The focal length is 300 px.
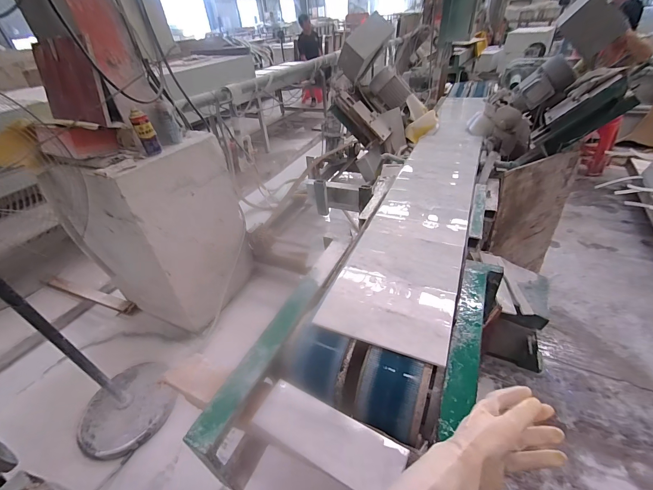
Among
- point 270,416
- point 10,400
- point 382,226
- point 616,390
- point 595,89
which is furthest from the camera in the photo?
point 10,400

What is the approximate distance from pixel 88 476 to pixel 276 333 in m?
1.46

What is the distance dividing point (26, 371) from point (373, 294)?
1.86 m

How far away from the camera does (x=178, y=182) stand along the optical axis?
4.282ft

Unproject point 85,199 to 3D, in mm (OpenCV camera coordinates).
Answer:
(-948, -179, 1161)

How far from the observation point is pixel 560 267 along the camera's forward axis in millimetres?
1738

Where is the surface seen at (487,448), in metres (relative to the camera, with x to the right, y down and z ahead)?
(0.190, 0.240, 0.348)

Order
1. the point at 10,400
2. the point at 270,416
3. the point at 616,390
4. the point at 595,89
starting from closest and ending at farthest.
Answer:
1. the point at 270,416
2. the point at 595,89
3. the point at 616,390
4. the point at 10,400

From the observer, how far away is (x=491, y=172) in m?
1.28

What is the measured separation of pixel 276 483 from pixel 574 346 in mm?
1427

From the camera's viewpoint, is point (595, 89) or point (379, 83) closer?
point (595, 89)

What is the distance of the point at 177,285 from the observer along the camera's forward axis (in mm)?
1434

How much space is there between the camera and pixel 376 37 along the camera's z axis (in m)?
1.40

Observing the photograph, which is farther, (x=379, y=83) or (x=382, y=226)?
(x=379, y=83)

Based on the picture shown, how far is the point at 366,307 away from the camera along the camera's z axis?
2.408 ft

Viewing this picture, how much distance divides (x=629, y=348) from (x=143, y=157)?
2.27 metres

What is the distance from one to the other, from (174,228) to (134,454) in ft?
3.01

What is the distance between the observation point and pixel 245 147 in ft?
7.59

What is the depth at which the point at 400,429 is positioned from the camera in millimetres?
591

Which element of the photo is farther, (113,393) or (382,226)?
(113,393)

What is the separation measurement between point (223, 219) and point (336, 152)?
144.8cm

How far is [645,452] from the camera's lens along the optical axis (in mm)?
1057

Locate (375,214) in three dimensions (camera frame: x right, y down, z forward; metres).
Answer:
(0.177, -0.110, 1.065)
